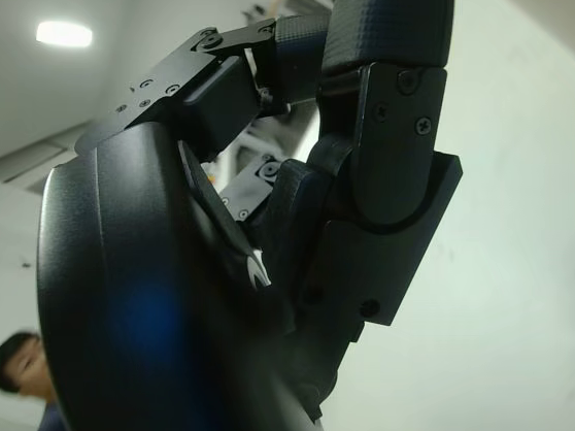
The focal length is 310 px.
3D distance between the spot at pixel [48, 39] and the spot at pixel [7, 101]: 0.7 m
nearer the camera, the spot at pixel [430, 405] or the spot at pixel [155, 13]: the spot at pixel [430, 405]
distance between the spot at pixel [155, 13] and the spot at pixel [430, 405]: 3.7 m
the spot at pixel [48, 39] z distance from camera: 2.5 m
